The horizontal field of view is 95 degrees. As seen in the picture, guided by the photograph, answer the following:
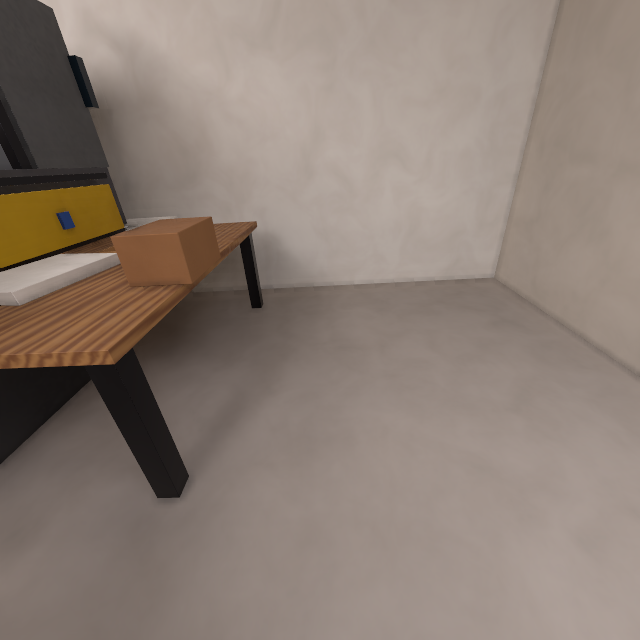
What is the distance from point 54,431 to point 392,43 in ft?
11.65

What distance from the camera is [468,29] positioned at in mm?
2253

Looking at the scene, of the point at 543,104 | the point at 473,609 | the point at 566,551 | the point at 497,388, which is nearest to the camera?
the point at 473,609

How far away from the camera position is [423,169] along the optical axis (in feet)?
8.91

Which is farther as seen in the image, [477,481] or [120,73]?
[120,73]

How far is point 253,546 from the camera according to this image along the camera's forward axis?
1074 millimetres

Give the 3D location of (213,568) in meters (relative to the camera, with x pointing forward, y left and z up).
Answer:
(1.022, 0.375, -0.875)

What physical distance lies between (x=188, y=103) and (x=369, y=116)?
1.57 m

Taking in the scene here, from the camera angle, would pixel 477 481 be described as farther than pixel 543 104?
No

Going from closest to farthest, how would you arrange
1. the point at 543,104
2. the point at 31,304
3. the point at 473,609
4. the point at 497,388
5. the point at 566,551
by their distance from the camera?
the point at 473,609
the point at 566,551
the point at 31,304
the point at 497,388
the point at 543,104

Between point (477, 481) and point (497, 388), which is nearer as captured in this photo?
point (477, 481)

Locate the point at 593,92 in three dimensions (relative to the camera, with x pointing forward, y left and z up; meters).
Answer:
(1.938, -1.826, 1.519)

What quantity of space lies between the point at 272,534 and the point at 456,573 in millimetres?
652

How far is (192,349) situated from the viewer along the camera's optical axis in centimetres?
228.2

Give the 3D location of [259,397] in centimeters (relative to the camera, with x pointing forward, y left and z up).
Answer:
(176.4, 36.8, -47.1)

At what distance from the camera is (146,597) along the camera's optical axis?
96.2 centimetres

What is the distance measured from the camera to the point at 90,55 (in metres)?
2.36

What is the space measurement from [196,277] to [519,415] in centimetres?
176.4

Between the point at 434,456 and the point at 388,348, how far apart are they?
895 millimetres

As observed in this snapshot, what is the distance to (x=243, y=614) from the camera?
35.90 inches

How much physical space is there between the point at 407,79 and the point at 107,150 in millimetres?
2734

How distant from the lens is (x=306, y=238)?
3037 mm

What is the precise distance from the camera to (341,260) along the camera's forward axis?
314.4cm
